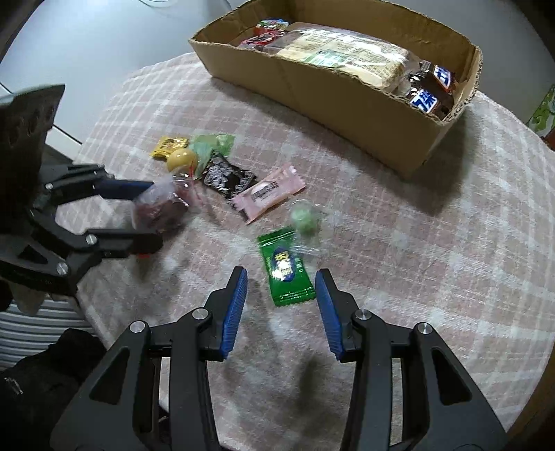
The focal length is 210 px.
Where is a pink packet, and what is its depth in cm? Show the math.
Pixel: (282, 182)
Edges: (239, 211), (297, 173)
Apparent span = sqrt((297 - 239)^2 + (211 - 173)^2) = 69 px
Physical span: about 4.9 cm
Distance = focal length * physical span / apparent span = 210 * 4.9 / 69 = 14.9 cm
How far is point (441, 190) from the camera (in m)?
0.117
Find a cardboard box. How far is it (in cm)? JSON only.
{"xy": [392, 130], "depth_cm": 9.6}
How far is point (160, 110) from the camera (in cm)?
22.0
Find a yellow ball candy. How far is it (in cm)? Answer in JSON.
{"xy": [184, 157], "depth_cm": 15.8}
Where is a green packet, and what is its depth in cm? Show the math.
Pixel: (290, 282)
Edges: (275, 231), (295, 302)
Apparent span = sqrt((295 - 275)^2 + (302 - 231)^2) = 74 px
Physical span: about 4.7 cm
Distance = focal length * physical span / apparent span = 210 * 4.7 / 74 = 13.3 cm
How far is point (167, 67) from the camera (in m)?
0.260
